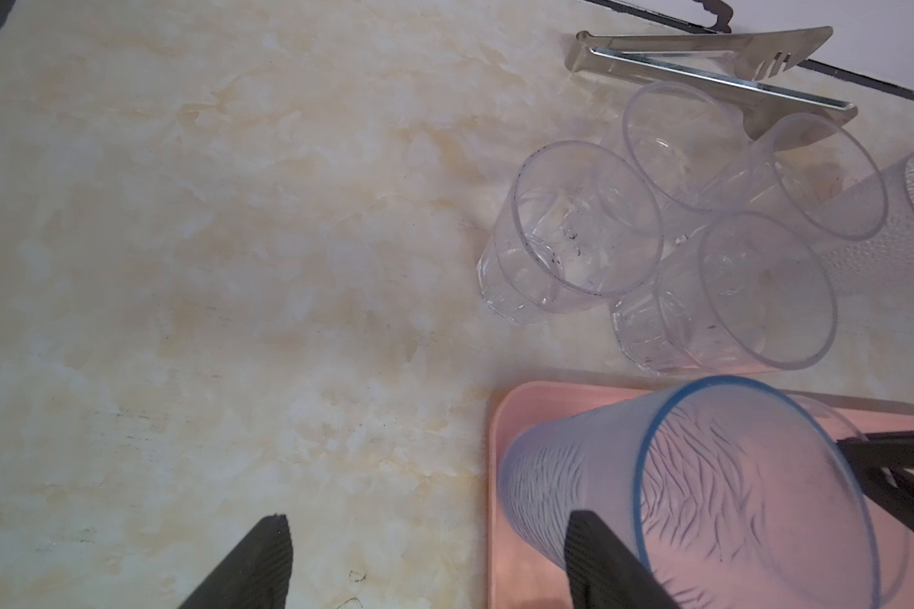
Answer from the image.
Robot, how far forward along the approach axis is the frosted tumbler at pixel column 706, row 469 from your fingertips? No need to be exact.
About 7 centimeters.
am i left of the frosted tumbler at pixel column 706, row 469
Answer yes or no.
Yes.
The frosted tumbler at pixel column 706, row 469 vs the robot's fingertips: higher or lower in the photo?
Higher.
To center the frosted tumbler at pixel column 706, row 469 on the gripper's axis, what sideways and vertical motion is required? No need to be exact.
Right 12 centimeters; down 5 centimeters.
